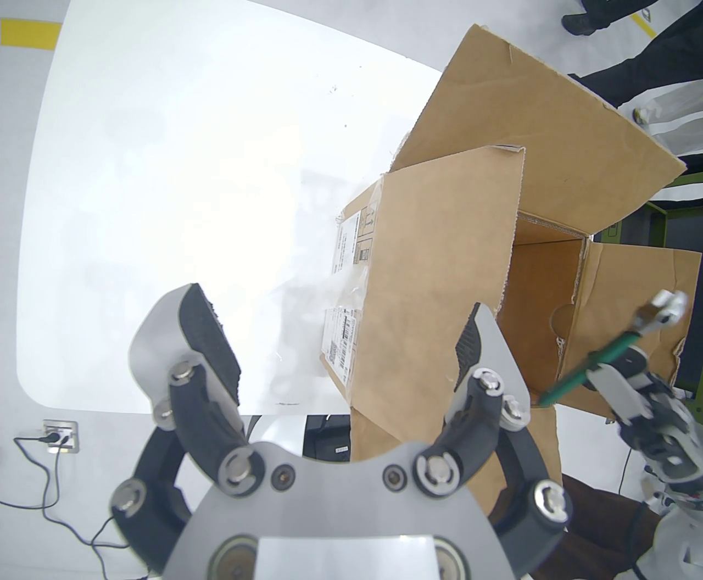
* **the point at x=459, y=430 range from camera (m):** 0.072
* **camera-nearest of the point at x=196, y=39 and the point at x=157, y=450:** point at x=157, y=450
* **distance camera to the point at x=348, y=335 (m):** 0.286
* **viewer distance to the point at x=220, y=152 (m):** 0.352
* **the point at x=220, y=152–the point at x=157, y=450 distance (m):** 0.384
